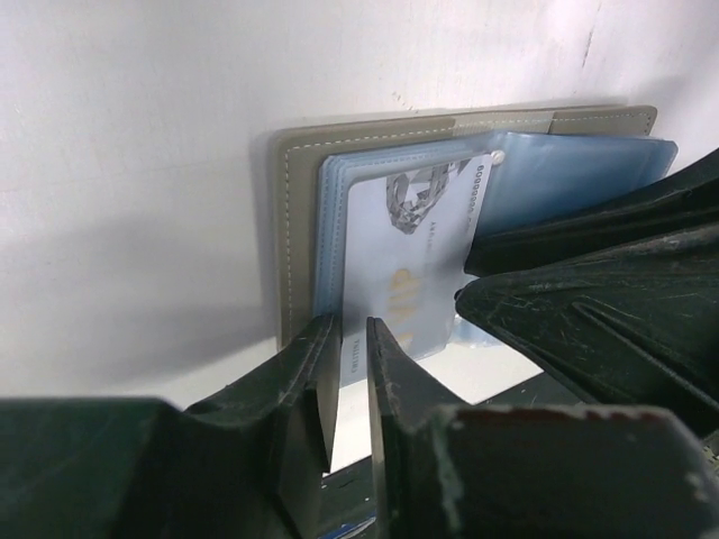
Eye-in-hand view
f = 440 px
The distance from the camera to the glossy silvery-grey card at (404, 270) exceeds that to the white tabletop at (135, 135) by five centimetres.
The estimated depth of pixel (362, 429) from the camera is twenty-one centimetres.
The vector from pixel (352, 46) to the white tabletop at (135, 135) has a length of six centimetres.
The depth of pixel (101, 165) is ten centimetres.
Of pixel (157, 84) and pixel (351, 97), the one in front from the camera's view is pixel (157, 84).
